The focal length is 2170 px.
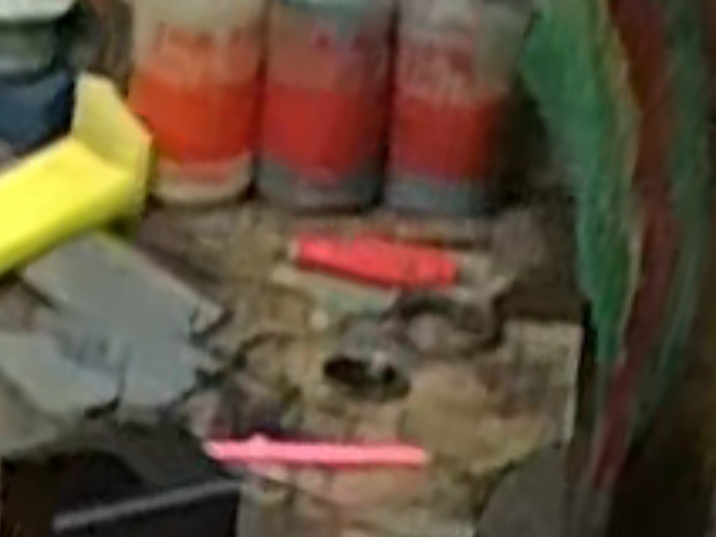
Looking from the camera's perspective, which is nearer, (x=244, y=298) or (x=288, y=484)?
(x=288, y=484)

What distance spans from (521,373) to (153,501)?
0.343 meters

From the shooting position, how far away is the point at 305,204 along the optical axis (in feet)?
4.135

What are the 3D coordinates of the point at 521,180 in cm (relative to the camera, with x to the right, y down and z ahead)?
(9.8, -5.2, 130.5)

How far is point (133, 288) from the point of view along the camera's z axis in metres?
1.143

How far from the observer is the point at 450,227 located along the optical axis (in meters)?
1.269

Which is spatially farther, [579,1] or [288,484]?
[579,1]

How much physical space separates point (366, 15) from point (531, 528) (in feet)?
1.270

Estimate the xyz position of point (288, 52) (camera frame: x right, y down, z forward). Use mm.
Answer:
(-39, -121, 1230)

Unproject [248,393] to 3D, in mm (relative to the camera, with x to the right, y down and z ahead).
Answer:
(-56, 64, 1106)

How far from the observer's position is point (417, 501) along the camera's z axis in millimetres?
1022

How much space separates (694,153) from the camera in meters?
1.155

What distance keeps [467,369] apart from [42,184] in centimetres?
24.1

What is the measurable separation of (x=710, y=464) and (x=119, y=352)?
1.695 feet

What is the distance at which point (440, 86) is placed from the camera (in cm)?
127.2

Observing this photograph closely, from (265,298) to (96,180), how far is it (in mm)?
111

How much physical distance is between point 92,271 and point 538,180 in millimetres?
303

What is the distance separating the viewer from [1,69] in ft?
4.284

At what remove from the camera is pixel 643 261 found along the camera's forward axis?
4.078ft

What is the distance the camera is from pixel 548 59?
122.4 cm

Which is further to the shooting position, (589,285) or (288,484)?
(589,285)
